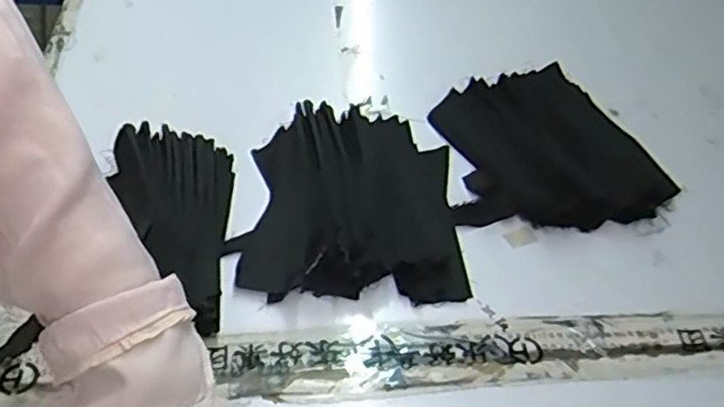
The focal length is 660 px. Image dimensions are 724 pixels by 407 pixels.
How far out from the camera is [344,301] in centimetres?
58.4

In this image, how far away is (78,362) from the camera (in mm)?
350

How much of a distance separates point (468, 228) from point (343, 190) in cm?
13.5

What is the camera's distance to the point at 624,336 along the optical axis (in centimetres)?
57.7

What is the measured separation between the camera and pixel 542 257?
631 mm

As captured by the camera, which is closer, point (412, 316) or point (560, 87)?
point (412, 316)

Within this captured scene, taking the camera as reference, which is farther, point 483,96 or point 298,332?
point 483,96

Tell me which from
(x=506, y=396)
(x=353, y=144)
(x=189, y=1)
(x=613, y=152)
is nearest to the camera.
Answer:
(x=506, y=396)

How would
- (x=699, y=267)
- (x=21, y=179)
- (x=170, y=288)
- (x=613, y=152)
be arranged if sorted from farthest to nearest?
(x=699, y=267) > (x=613, y=152) > (x=170, y=288) > (x=21, y=179)

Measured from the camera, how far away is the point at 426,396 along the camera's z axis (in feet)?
1.74

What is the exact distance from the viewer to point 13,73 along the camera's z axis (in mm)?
330

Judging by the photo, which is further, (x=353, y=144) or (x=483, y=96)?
(x=483, y=96)

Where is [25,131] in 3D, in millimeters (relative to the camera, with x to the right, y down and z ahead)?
(-167, -36, 331)

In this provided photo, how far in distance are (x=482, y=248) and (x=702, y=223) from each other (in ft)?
1.20

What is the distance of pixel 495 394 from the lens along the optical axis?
0.53 meters

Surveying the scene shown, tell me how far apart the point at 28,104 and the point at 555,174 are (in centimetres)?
50.0

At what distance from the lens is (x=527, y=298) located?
59.3 centimetres

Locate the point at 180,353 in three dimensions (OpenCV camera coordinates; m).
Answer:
(-0.099, 0.082, 0.363)

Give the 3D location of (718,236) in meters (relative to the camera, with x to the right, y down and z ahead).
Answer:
(0.439, 0.041, 0.819)

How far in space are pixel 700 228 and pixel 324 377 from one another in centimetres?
55.0

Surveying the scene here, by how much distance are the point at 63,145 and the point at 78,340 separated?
0.332ft

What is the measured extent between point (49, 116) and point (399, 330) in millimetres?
336

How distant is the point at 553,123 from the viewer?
70.8 cm
